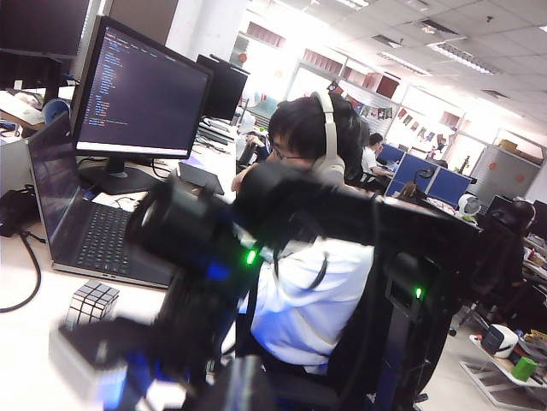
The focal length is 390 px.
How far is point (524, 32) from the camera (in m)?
3.838
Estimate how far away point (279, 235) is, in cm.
31.8
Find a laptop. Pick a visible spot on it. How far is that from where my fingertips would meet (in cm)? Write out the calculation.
Where the fingertips would meet: pixel (242, 362), depth ≈ 9.5 cm
Laptop: pixel (84, 230), depth ≈ 94.1 cm
Forward = object depth − fingertip depth = 94.1 − 9.5 = 84.6 cm
Right of the fingertips ≈ -46.5 cm
Down from the fingertips ≈ 2.0 cm
Total distance = √(forward² + right² + down²) = √(84.6² + (-46.5)² + 2.0²) = 96.6 cm
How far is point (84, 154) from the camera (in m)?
1.146
